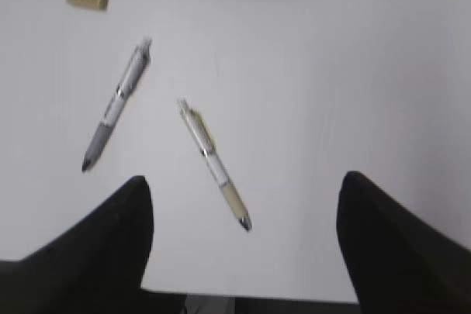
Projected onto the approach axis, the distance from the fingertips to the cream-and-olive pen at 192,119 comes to 232mm.
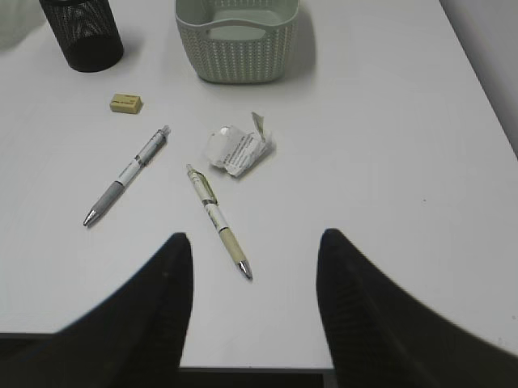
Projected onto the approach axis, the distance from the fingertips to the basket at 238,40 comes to 385mm.
